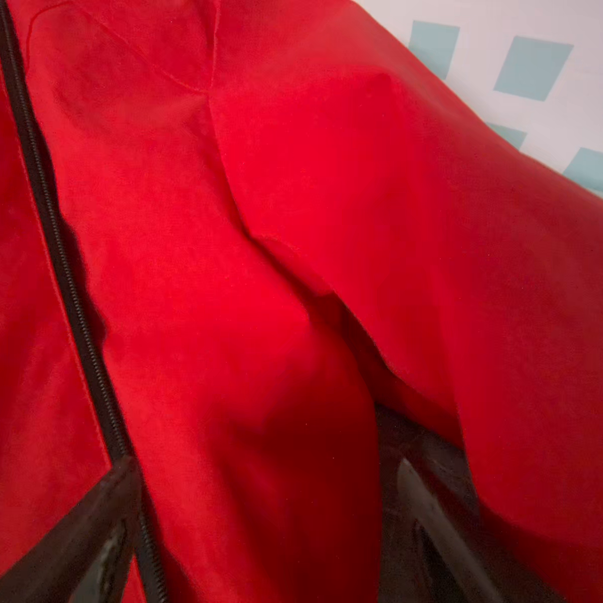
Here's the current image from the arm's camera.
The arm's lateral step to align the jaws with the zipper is 5.0 in to the left.
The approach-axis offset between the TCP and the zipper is 5.1 in.
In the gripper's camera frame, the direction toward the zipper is up.
